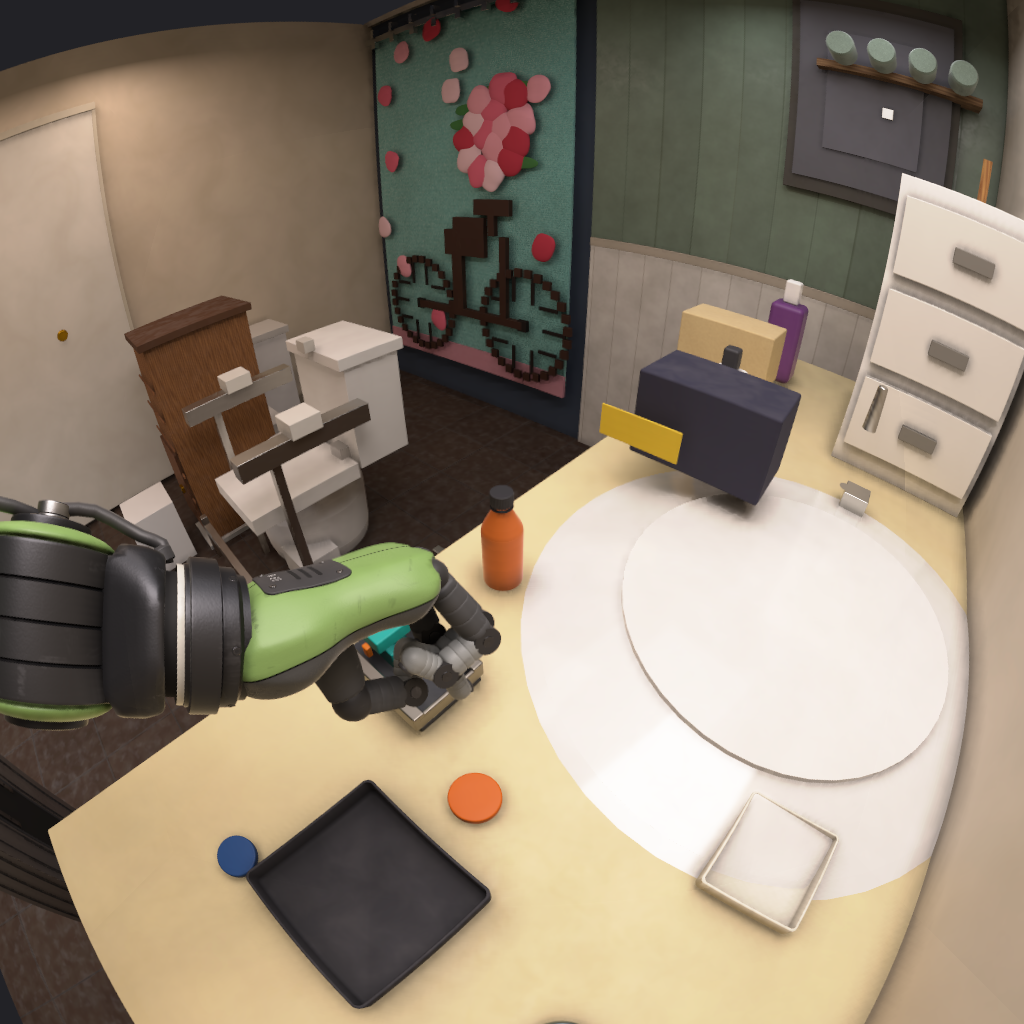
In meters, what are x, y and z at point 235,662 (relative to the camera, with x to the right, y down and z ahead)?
(-0.103, 0.056, 0.161)

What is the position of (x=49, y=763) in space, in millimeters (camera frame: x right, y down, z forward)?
(-1661, 903, 1084)

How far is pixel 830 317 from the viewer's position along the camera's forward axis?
58.61 inches

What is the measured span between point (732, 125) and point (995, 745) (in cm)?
197.5

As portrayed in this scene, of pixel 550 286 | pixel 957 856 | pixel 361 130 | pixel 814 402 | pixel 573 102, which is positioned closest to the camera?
pixel 957 856

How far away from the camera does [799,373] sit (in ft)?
4.169

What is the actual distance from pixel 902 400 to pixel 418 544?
1.757 m

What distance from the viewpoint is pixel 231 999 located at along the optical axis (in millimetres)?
236

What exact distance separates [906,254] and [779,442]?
0.479 metres

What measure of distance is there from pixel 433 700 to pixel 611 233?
2069 millimetres

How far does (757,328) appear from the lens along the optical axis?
0.948 meters

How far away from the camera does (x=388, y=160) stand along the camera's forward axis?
7.773 ft

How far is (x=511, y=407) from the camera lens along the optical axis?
9.576ft

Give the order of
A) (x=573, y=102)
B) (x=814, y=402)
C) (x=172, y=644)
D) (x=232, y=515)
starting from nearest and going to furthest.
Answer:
(x=172, y=644) < (x=814, y=402) < (x=573, y=102) < (x=232, y=515)

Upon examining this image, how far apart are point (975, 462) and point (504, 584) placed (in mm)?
914

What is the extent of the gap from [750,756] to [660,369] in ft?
1.723

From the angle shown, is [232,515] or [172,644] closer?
[172,644]

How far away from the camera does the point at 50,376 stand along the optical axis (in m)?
1.659

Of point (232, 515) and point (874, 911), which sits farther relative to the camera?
point (232, 515)

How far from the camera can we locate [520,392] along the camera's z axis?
2.808 metres

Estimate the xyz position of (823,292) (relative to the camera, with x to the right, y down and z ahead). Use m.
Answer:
(1.132, -0.798, 1.457)

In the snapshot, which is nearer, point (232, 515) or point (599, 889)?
point (599, 889)

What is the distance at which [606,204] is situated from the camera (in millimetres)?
1857
